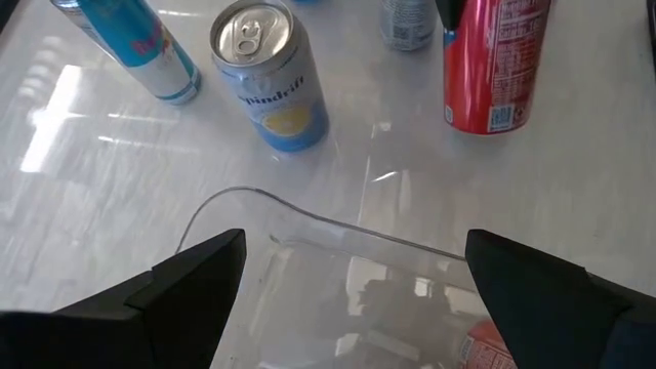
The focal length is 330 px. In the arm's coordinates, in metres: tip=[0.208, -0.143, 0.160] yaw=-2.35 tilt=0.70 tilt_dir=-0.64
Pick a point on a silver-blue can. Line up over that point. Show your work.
Silver-blue can: at (119, 22)
Spot straight below the gripper: (370, 281)
Gap right in the image ≈ -0.179 m
Gap up in the image ≈ 0.184 m
Image right, in the arm's axes = (cos(yaw), sin(yaw)) = (cos(-2.35), sin(-2.35)) = (-0.703, -0.711)
Image up, in the arm's axes = (-sin(yaw), cos(yaw)) = (0.711, -0.703)
Move = gap right · image right + gap up · image up = -0.179 · (-0.703, -0.711) + 0.184 · (0.711, -0.703) = (0.257, -0.002) m
New position = tip + move = (0.208, -0.143) + (0.257, -0.002) = (0.465, -0.145) m
Length of the move = √(0.257² + (-0.002)²) = 0.257 m
Already lined up (within 0.02 m)? 0.257 ≥ 0.02, so no
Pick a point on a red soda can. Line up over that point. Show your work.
Red soda can: at (495, 29)
Spot straight below the gripper: (370, 281)
Gap right in the image ≈ 0.086 m
Gap up in the image ≈ 0.142 m
Image right, in the arm's axes = (cos(yaw), sin(yaw)) = (cos(-2.35), sin(-2.35)) = (-0.703, -0.711)
Image up, in the arm's axes = (-sin(yaw), cos(yaw)) = (0.711, -0.703)
Move = gap right · image right + gap up · image up = 0.086 · (-0.703, -0.711) + 0.142 · (0.711, -0.703) = (0.041, -0.161) m
New position = tip + move = (0.208, -0.143) + (0.041, -0.161) = (0.249, -0.304) m
Length of the move = √(0.041² + (-0.161)²) = 0.166 m
Already lined up (within 0.02 m)? 0.166 ≥ 0.02, so no
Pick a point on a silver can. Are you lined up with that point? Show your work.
Silver can: at (258, 35)
Spot straight below the gripper: (370, 281)
Gap right in the image ≈ -0.061 m
Gap up in the image ≈ 0.140 m
Image right, in the arm's axes = (cos(yaw), sin(yaw)) = (cos(-2.35), sin(-2.35)) = (-0.703, -0.711)
Image up, in the arm's axes = (-sin(yaw), cos(yaw)) = (0.711, -0.703)
Move = gap right · image right + gap up · image up = -0.061 · (-0.703, -0.711) + 0.140 · (0.711, -0.703) = (0.142, -0.055) m
New position = tip + move = (0.208, -0.143) + (0.142, -0.055) = (0.350, -0.198) m
Length of the move = √(0.142² + (-0.055)²) = 0.152 m
Lined up (within 0.02 m)? 0.152 ≥ 0.02, so no
